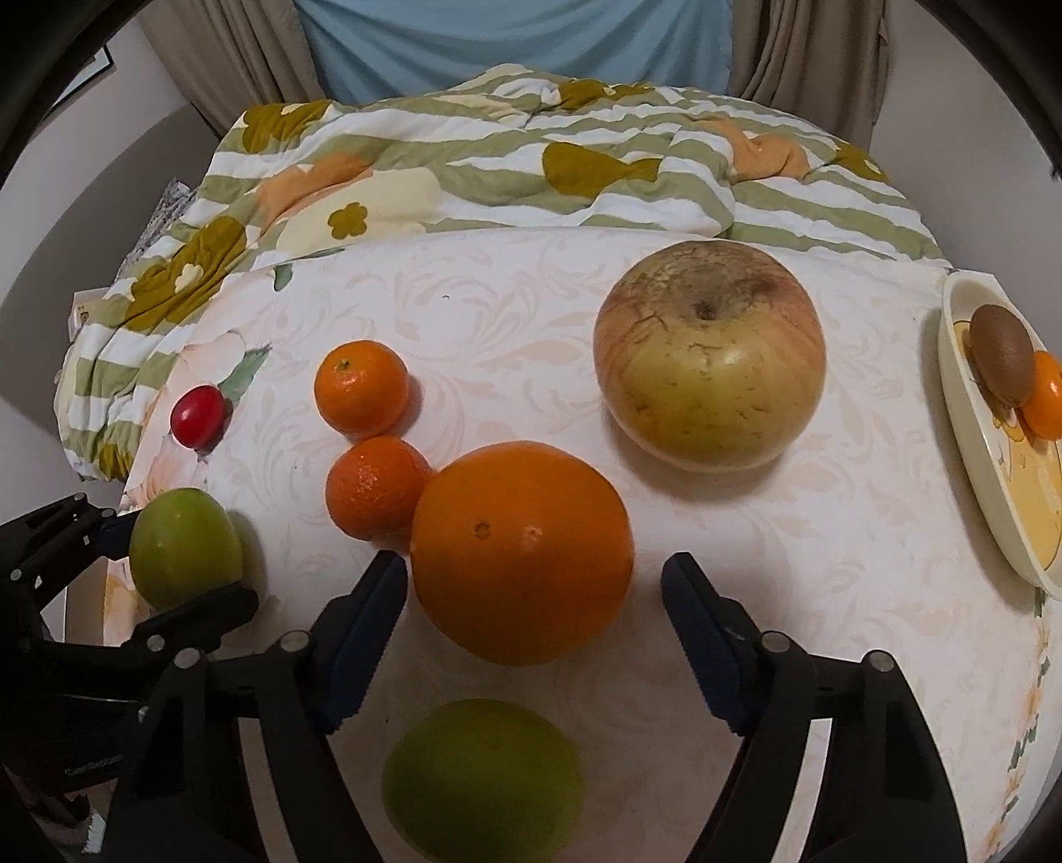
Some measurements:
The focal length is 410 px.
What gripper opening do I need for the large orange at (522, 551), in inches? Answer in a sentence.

The width across the large orange at (522, 551) works out to 2.2 in.

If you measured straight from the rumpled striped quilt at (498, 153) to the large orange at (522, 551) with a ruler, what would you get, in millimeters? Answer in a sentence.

The segment joining the rumpled striped quilt at (498, 153) and the large orange at (522, 551) has a length of 651 mm.

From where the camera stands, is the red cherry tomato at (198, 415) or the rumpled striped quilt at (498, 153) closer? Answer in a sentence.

Comparing the red cherry tomato at (198, 415) with the rumpled striped quilt at (498, 153), the nearer to the camera is the red cherry tomato.

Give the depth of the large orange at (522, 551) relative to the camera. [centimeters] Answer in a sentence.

The large orange at (522, 551) appears at a camera distance of 8.5 cm.

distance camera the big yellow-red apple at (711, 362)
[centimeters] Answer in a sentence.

The big yellow-red apple at (711, 362) sits 8.8 cm from the camera.

